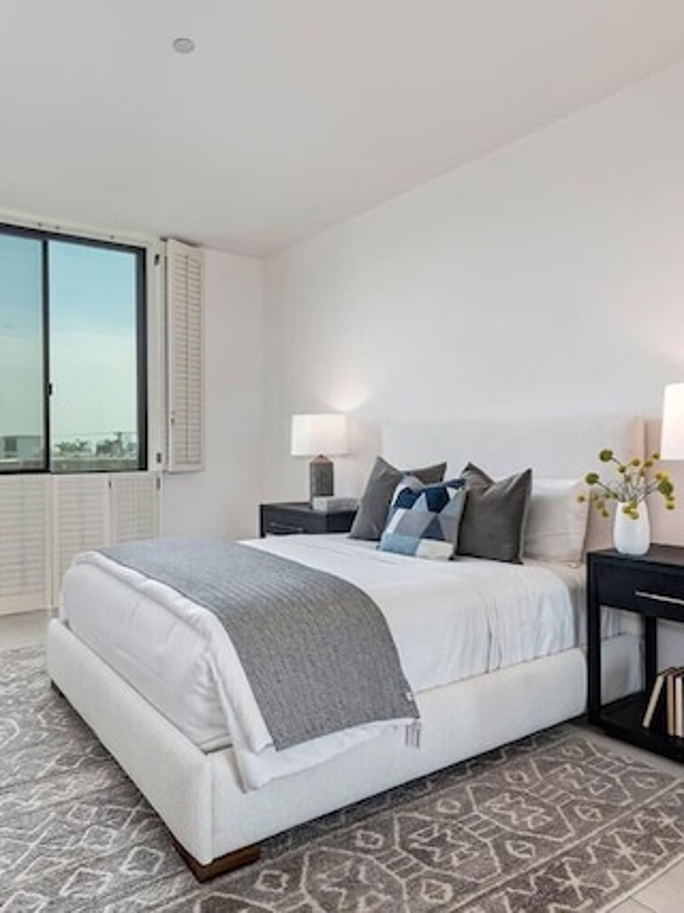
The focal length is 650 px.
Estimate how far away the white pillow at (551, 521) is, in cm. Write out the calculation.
Opposite edges: (556, 479), (556, 562)
True span: about 37.1 cm
Apparent span = 562 - 479 = 83 px
Depth = focal length * true span / apparent span = 650 * 37.1 / 83 = 290.5 cm
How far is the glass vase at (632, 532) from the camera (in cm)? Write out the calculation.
Opposite edges: (639, 503), (639, 556)
True span: about 19.9 cm
Apparent span = 556 - 503 = 53 px
Depth = focal length * true span / apparent span = 650 * 19.9 / 53 = 244.1 cm
